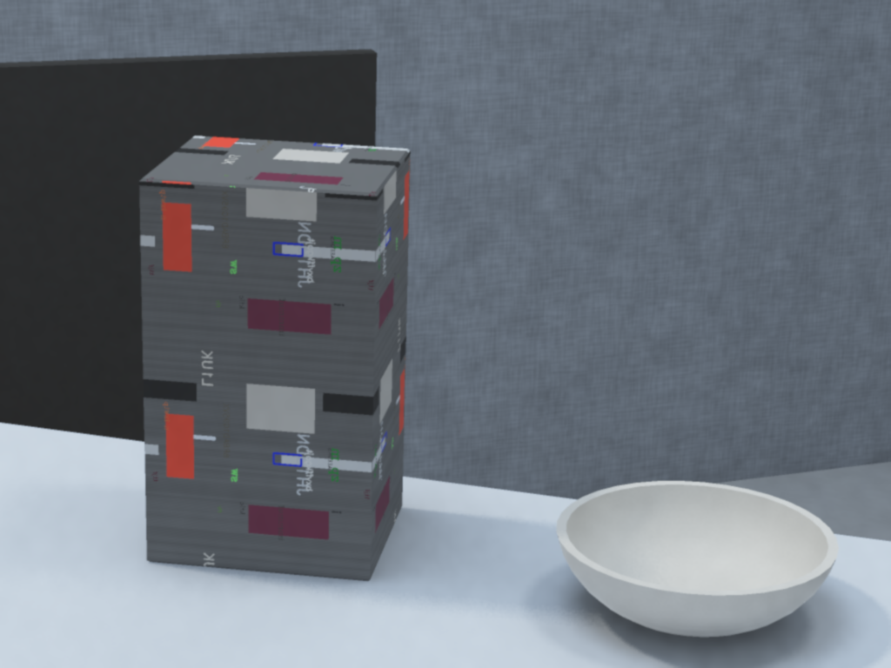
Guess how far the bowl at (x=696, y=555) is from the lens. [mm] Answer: Looking through the camera, the bowl at (x=696, y=555) is about 639 mm away.
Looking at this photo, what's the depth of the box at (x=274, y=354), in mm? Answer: The distance between the camera and the box at (x=274, y=354) comes out to 608 mm.
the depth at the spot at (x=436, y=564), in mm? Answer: The distance from the camera to the spot at (x=436, y=564) is 641 mm.
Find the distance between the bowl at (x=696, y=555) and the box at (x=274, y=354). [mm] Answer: A string stretched from the bowl at (x=696, y=555) to the box at (x=274, y=354) would measure 149 mm.
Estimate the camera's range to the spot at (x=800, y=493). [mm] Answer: The spot at (x=800, y=493) sits 3598 mm from the camera.
